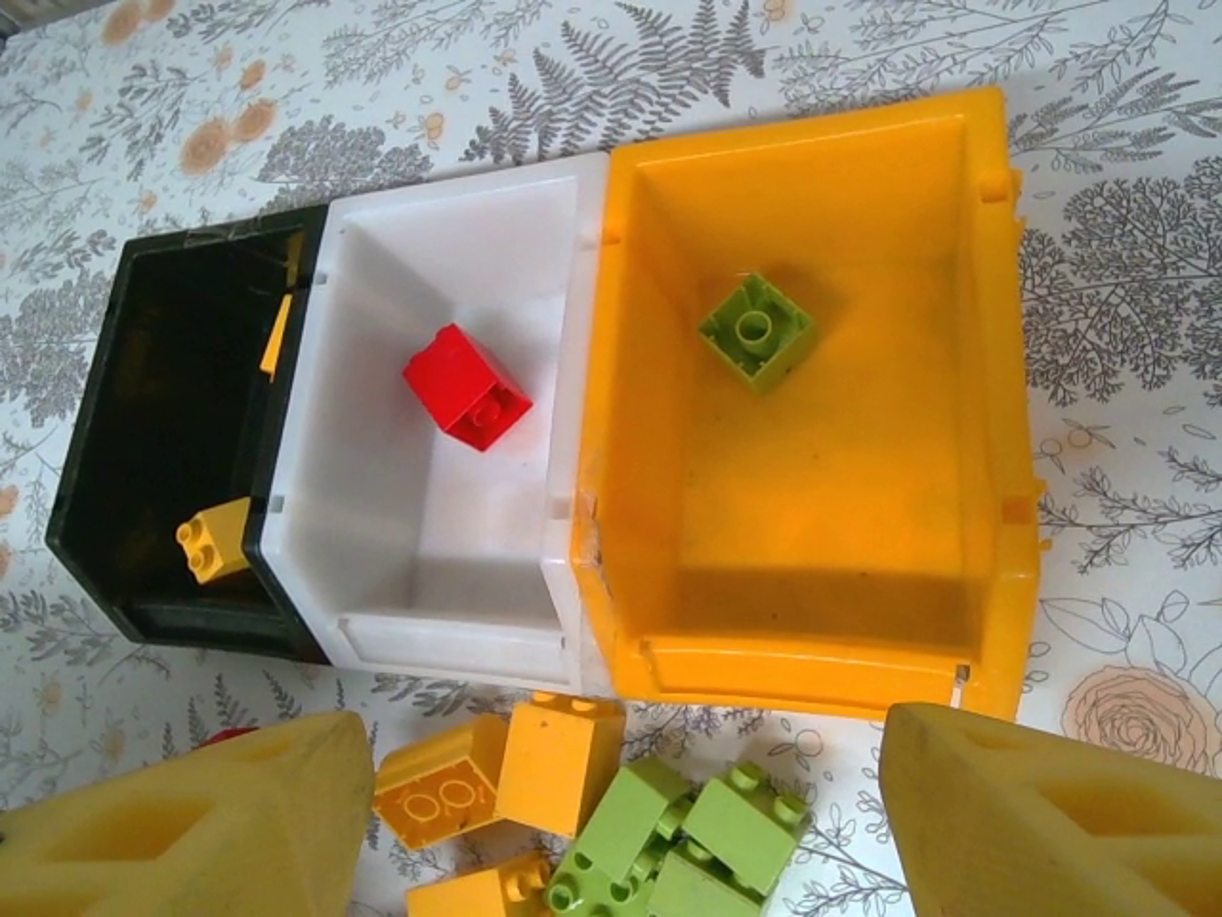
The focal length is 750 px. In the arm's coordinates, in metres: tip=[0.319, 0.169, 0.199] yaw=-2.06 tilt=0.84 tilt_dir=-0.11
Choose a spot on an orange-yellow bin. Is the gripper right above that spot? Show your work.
Orange-yellow bin: pixel (802, 669)
Where the gripper would land: (808, 720)
Offset right in the image ≈ 0.001 m
Offset up in the image ≈ 0.014 m
Image right, in the arm's axes = (cos(yaw), sin(yaw)) = (cos(-2.06), sin(-2.06)) = (-0.470, -0.883)
Image up, in the arm's axes = (-sin(yaw), cos(yaw)) = (0.883, -0.470)
Move = offset right × image right + offset up × image up = 0.001 × (-0.470, -0.883) + 0.014 × (0.883, -0.470) = (0.012, -0.007) m
New position = tip + move = (0.319, 0.169) + (0.012, -0.007) = (0.331, 0.162) m
Distance to move = √(0.012² + (-0.007)²) = 0.014 m
Lined up (within 0.02 m)? 0.014 < 0.02, so yes
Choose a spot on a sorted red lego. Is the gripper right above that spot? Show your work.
Sorted red lego: pixel (466, 386)
Where the gripper would land: (808, 720)
Offset right in the image ≈ -0.123 m
Offset up in the image ≈ 0.128 m
Image right, in the arm's axes = (cos(yaw), sin(yaw)) = (cos(-2.06), sin(-2.06)) = (-0.470, -0.883)
Image up, in the arm's axes = (-sin(yaw), cos(yaw)) = (0.883, -0.470)
Move = offset right × image right + offset up × image up = -0.123 × (-0.470, -0.883) + 0.128 × (0.883, -0.470) = (0.171, 0.048) m
New position = tip + move = (0.319, 0.169) + (0.171, 0.048) = (0.490, 0.217) m
Distance to move = √(0.171² + 0.048²) = 0.178 m
Lined up (within 0.02 m)? 0.178 ≥ 0.02, so no
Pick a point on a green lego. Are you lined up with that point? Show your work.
Green lego: pixel (755, 329)
Where the gripper would land: (808, 720)
Offset right in the image ≈ -0.009 m
Offset up in the image ≈ 0.140 m
Image right, in the arm's axes = (cos(yaw), sin(yaw)) = (cos(-2.06), sin(-2.06)) = (-0.470, -0.883)
Image up, in the arm's axes = (-sin(yaw), cos(yaw)) = (0.883, -0.470)
Move = offset right × image right + offset up × image up = -0.009 × (-0.470, -0.883) + 0.140 × (0.883, -0.470) = (0.128, -0.058) m
New position = tip + move = (0.319, 0.169) + (0.128, -0.058) = (0.447, 0.111) m
Distance to move = √(0.128² + (-0.058)²) = 0.141 m
Lined up (within 0.02 m)? 0.141 ≥ 0.02, so no
